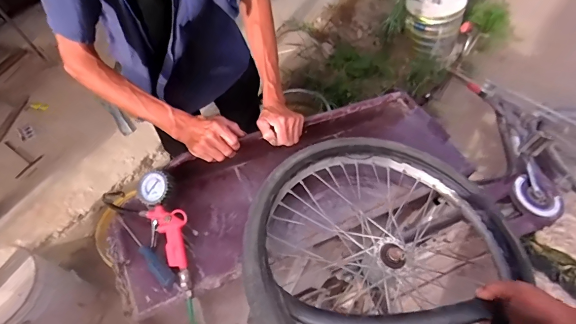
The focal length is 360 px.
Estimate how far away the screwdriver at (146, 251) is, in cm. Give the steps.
Edges: (117, 216), (172, 285)
True size parallel to the image plane ≈ 16.9 cm
Apparent size = √((172 − 117)² + (285 − 216)²) = 88 px
Depth = focal length × true size ÷ apparent size = 360 × 16.9 ÷ 88 = 69.1 cm
